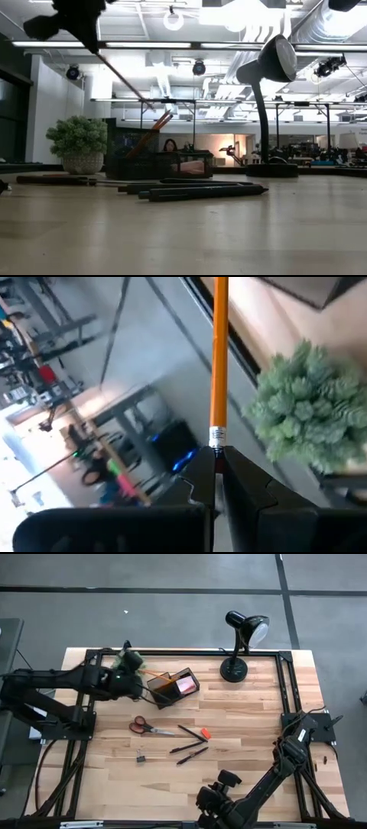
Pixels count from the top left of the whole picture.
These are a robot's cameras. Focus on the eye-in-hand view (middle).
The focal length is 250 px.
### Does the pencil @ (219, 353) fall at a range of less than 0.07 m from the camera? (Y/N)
N

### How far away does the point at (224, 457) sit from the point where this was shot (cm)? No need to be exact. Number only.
9

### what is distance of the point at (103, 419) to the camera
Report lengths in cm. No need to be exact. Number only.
298

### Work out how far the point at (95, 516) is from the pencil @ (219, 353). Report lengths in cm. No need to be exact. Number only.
9

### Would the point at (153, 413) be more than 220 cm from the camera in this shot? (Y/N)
Y

